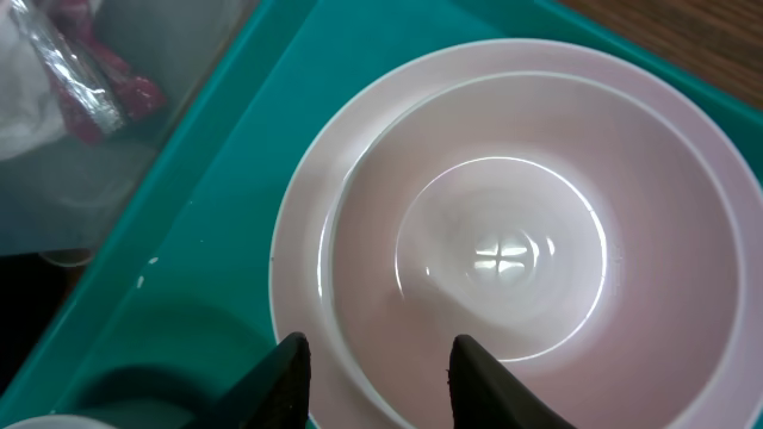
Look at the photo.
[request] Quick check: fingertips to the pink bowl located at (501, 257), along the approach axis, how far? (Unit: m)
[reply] about 0.071 metres
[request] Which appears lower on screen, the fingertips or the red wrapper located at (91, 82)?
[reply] the fingertips
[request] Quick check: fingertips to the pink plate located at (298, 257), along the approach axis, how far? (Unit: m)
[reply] about 0.071 metres
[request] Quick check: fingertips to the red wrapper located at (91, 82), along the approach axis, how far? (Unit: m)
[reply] about 0.104 metres
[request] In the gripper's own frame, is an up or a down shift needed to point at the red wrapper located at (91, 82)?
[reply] up
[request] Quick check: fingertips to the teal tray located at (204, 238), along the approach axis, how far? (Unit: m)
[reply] about 0.092 metres
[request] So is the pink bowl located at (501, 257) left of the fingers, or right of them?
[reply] right
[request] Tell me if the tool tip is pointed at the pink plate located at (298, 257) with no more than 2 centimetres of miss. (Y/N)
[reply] N
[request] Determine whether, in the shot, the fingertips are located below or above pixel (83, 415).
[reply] above
